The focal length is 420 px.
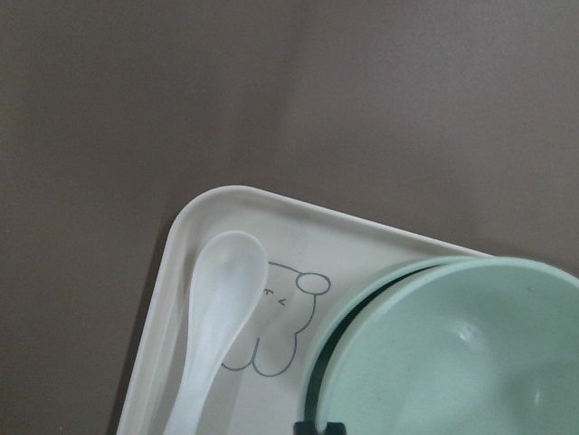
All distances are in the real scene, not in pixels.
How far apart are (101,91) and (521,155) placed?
22.8cm

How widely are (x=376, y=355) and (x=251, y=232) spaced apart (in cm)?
8.7

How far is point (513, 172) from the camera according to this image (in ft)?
0.784

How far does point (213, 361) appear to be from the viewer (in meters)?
0.214

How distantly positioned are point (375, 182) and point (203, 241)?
3.86 inches

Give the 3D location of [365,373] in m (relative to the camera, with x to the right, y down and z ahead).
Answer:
(0.034, 0.069, 0.190)

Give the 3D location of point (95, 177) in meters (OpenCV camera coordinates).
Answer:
(-0.098, -0.022, 0.212)

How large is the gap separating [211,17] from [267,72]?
38 mm

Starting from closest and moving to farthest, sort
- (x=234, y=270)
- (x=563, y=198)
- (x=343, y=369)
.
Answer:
(x=343, y=369), (x=234, y=270), (x=563, y=198)

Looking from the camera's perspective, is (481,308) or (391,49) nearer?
(481,308)

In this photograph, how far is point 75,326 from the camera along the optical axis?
219 millimetres

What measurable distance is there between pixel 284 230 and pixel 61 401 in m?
0.148

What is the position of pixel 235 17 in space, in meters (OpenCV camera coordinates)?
(-0.027, -0.102, 0.212)

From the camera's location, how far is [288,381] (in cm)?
23.3

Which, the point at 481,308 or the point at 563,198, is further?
the point at 563,198

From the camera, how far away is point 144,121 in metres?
0.212

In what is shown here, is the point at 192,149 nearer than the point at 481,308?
No

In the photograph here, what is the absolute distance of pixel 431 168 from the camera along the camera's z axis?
9.17 inches

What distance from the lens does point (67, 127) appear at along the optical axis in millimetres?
208

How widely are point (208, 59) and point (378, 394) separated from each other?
0.597 ft

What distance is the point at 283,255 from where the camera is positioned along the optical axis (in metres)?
0.225

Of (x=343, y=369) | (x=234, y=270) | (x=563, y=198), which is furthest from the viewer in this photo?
(x=563, y=198)

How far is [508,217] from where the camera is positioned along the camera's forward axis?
0.241m
